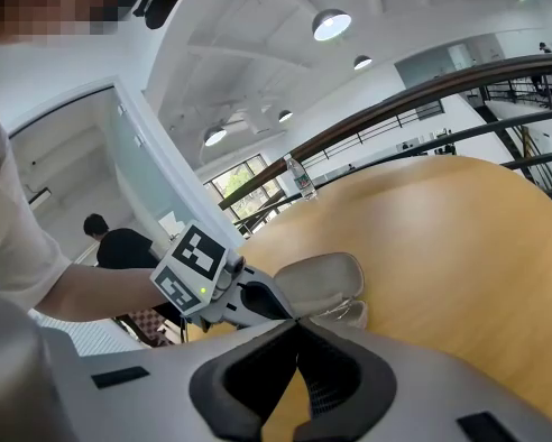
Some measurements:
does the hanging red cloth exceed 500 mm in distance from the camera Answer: I can't find the hanging red cloth in this picture.
